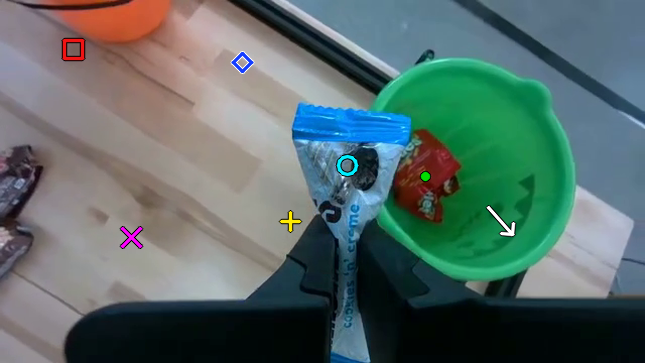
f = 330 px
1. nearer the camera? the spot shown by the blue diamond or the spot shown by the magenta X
Should be the spot shown by the magenta X.
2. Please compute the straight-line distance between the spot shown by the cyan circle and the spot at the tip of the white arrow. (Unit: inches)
Just about 9.0 in.
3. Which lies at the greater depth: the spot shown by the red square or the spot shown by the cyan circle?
Probably the spot shown by the red square.
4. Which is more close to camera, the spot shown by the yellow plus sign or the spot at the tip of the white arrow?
The spot at the tip of the white arrow is closest.
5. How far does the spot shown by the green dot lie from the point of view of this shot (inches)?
It's about 12.7 in away.
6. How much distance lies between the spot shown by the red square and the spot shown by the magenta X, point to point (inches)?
Roughly 8.5 in.
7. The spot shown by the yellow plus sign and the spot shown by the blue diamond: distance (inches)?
approx 7.5 in
